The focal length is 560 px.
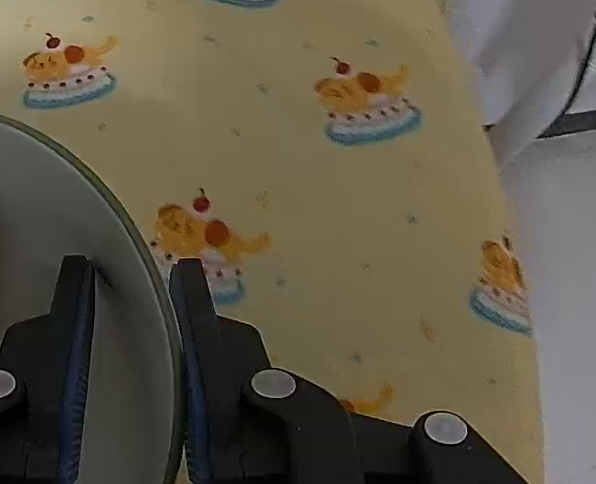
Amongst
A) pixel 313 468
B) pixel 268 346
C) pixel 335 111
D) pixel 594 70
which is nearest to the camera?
pixel 313 468

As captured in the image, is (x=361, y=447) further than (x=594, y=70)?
No

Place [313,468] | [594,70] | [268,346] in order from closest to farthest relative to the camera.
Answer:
1. [313,468]
2. [268,346]
3. [594,70]

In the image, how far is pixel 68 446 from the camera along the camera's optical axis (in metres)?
0.071

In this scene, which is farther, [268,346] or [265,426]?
[268,346]

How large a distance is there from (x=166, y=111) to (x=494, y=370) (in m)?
0.151

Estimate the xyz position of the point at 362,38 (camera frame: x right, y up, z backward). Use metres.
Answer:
(0.028, 0.078, -0.214)

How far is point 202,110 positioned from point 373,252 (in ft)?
0.261

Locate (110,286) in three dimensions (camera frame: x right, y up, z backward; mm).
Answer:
(-38, -10, -111)

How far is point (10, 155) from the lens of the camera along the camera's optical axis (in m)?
0.110

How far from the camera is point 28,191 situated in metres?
0.115

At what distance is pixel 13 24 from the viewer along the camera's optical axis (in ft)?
0.656

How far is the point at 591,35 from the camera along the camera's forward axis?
0.364 m

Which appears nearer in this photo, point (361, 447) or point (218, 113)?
point (361, 447)

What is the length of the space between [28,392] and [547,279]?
104.0 centimetres

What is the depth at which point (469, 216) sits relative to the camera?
0.200 meters

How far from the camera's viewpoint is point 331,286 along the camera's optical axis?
18.8 cm

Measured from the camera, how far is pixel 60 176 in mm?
107

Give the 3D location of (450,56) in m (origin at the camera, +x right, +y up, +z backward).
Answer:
(0.066, 0.071, -0.218)

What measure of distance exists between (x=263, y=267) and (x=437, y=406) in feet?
0.252

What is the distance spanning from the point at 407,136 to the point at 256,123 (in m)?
0.057

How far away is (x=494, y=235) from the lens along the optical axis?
7.89 inches

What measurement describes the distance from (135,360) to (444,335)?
0.379 feet
